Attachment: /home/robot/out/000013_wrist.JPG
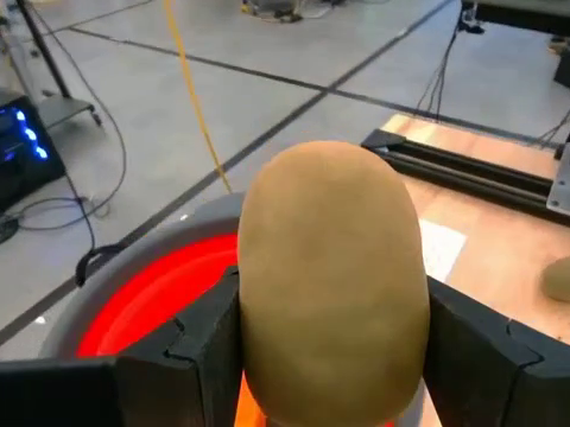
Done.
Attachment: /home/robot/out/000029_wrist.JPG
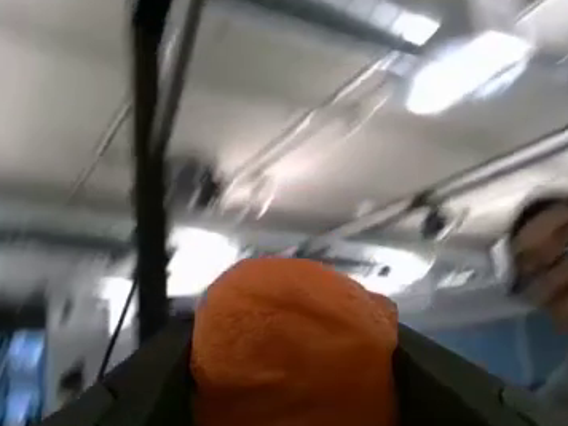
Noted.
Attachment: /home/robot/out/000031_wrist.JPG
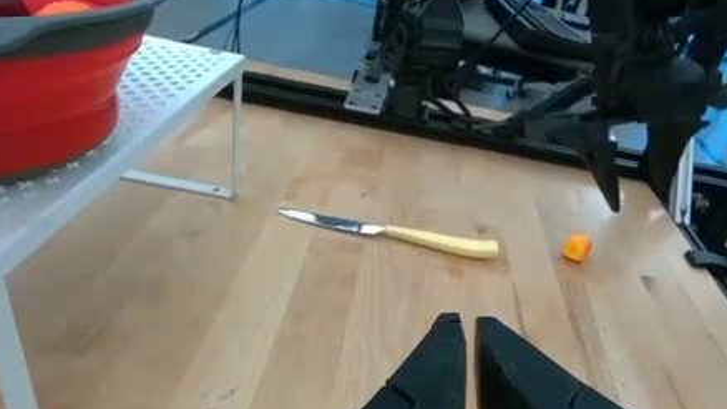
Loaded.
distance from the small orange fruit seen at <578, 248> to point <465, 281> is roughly 0.13 m
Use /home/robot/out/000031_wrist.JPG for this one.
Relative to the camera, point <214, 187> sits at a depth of 0.55 m.
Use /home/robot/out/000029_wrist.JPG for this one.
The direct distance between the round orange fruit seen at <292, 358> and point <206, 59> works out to 3.04 m.
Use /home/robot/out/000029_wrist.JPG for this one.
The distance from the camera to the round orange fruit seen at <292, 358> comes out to 0.08 m.
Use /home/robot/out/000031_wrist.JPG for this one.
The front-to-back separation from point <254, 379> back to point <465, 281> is 0.12 m.
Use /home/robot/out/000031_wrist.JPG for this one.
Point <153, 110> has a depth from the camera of 0.36 m.
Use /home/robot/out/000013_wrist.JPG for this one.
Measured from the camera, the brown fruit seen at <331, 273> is 0.08 m away.
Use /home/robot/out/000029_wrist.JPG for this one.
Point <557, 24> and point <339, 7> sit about 1.04 m from each other.
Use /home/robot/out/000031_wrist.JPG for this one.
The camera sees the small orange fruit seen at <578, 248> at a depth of 0.52 m.
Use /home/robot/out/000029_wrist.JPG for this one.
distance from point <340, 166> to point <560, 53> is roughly 1.67 m
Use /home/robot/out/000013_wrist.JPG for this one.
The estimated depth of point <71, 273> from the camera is 1.73 m.
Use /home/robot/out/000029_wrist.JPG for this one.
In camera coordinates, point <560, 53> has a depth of 2.69 m.
